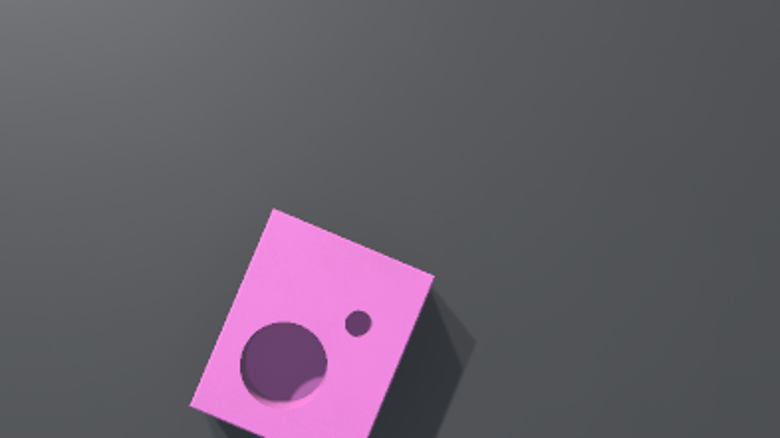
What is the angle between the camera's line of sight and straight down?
9 deg
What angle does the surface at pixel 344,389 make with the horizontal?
0 deg
